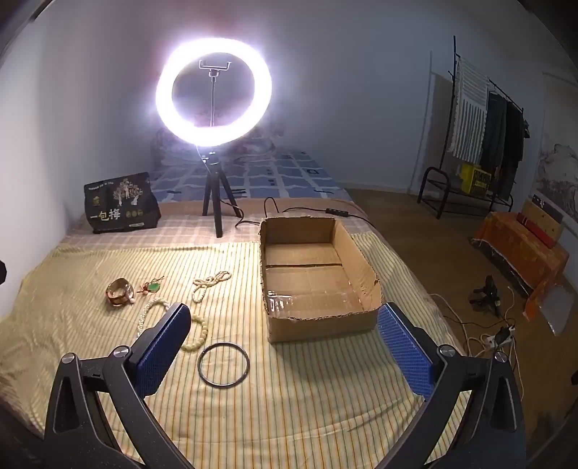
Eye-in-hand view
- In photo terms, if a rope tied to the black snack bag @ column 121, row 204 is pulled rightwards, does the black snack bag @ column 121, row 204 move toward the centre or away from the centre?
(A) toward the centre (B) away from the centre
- (A)
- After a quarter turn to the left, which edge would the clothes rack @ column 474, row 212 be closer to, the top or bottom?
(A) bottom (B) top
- (B)
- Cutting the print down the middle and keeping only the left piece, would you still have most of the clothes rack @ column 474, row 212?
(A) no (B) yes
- (A)
